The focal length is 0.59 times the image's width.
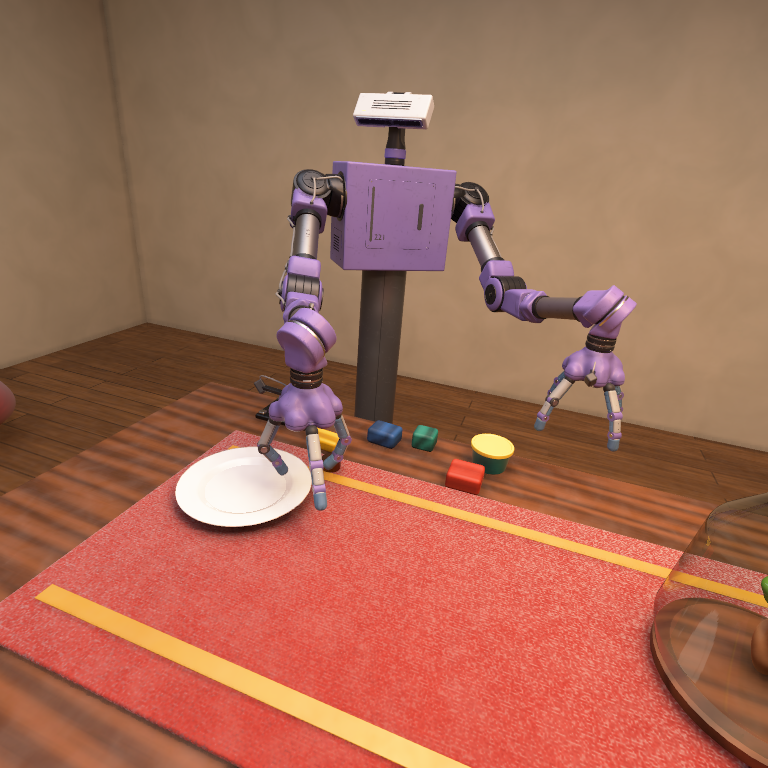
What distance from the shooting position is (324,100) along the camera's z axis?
3.03m

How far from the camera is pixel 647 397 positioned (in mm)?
3019

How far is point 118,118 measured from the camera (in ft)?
11.77

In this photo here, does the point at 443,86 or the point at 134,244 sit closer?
the point at 443,86

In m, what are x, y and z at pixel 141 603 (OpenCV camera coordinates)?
(-0.357, 0.323, 0.694)

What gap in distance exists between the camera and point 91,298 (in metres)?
3.68

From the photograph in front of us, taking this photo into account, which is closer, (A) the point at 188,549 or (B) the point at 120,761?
(B) the point at 120,761

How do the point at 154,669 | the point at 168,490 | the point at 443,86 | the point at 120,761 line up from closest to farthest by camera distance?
the point at 120,761
the point at 154,669
the point at 168,490
the point at 443,86

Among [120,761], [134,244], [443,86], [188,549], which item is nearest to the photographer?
[120,761]

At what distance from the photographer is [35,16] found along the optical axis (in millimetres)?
2926

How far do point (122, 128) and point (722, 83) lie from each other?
3935mm

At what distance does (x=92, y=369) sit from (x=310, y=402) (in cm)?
307.4

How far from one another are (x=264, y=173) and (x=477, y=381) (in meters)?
2.12

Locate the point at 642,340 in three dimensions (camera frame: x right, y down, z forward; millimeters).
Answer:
(1597, -269, 2907)

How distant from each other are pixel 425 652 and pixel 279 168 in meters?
3.34

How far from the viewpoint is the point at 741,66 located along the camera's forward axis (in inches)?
90.80

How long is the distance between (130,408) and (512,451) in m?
2.50

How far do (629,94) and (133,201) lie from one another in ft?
11.79

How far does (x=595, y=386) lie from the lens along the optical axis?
1010 millimetres

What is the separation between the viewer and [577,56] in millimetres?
2509

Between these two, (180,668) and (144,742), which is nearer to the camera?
(144,742)

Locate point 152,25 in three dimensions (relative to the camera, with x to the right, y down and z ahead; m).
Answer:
(-1.593, -2.467, 3.238)

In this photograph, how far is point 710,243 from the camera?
2609 millimetres
